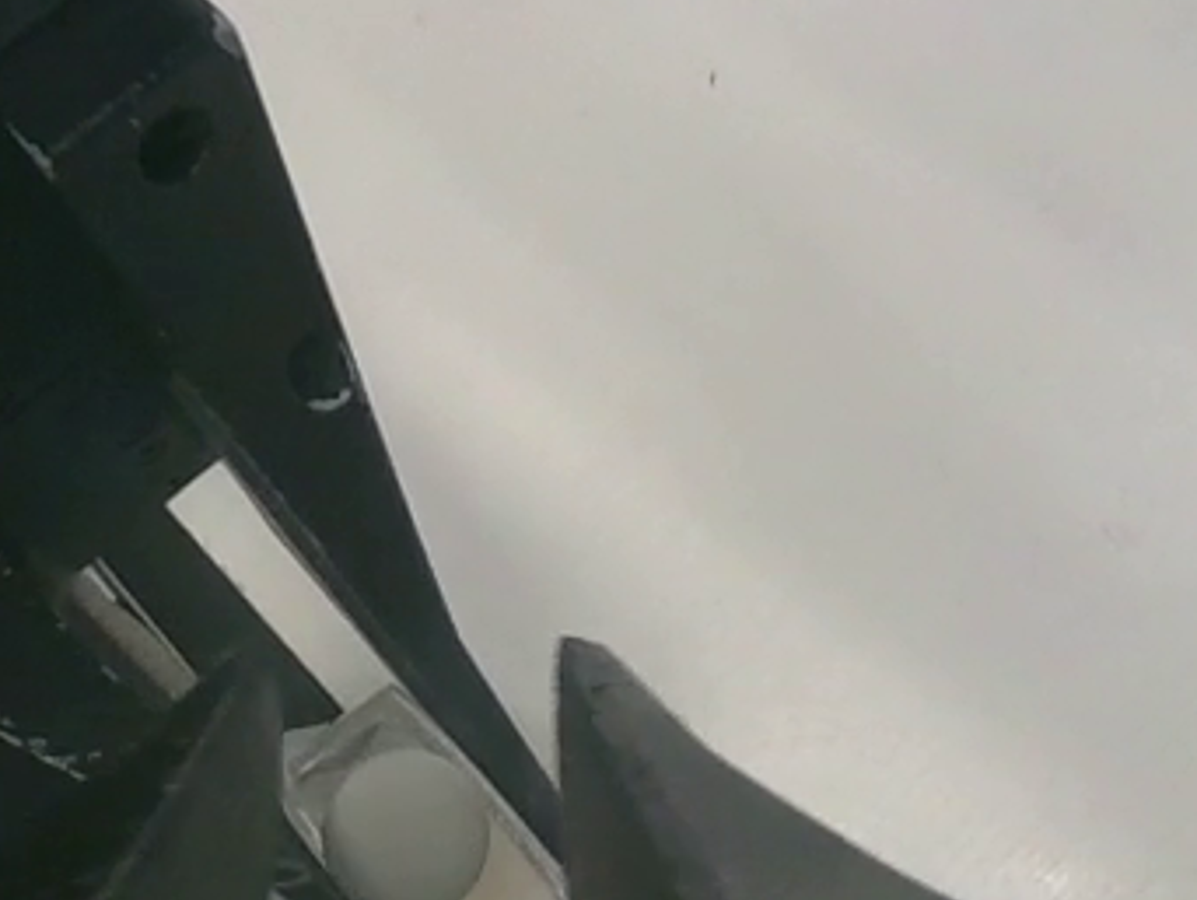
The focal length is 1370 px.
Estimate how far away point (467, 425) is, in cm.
52.2
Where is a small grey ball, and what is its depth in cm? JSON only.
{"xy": [404, 831], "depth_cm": 16.2}
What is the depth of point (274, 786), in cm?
14.4
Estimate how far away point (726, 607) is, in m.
0.474
